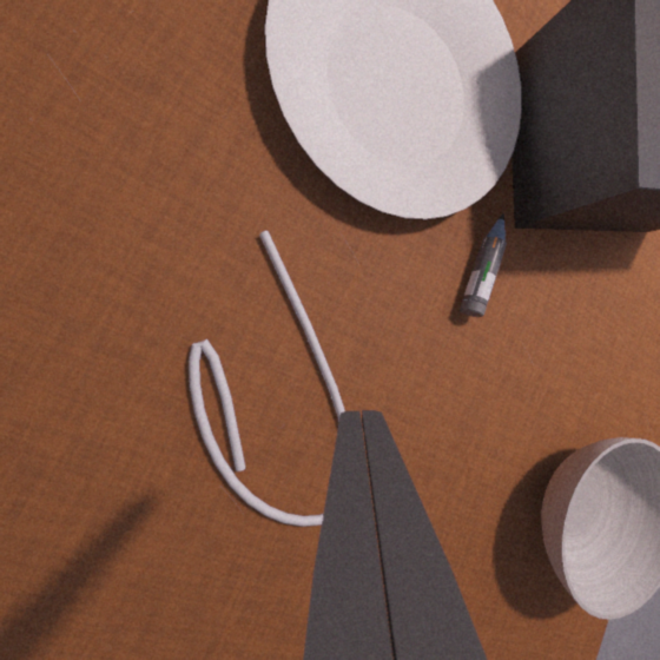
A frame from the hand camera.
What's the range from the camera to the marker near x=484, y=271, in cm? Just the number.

25.5

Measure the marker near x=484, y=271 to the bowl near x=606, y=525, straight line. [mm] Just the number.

285

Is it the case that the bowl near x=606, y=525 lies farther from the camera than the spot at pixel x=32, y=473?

Yep

